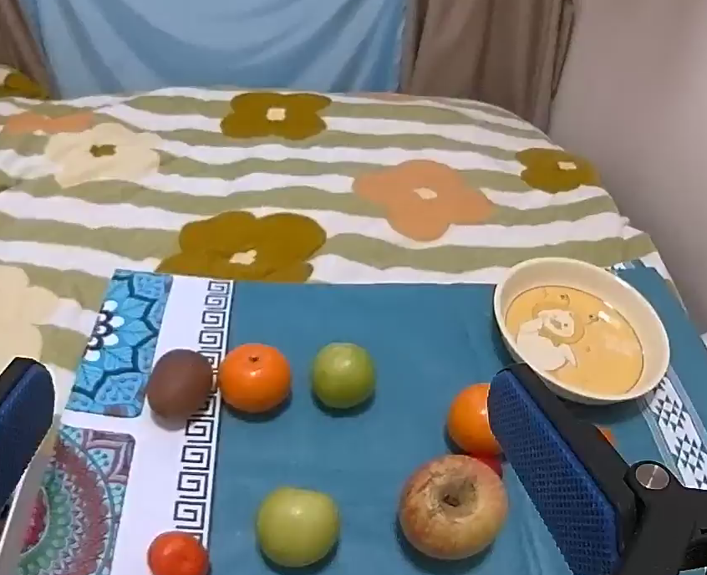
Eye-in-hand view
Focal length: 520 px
Which of these is closer to the viewer: pixel x=589, y=147 or pixel x=226, y=206?
Answer: Pixel x=226, y=206.
Which of these is closer to the viewer: pixel x=480, y=509 or pixel x=300, y=132?
Answer: Pixel x=480, y=509.
Which of these is closer to the viewer: pixel x=53, y=559 or pixel x=664, y=188?
Answer: Pixel x=53, y=559.
Distance of pixel x=551, y=562 from camera < 0.2 m? Answer yes or no.
Answer: No.
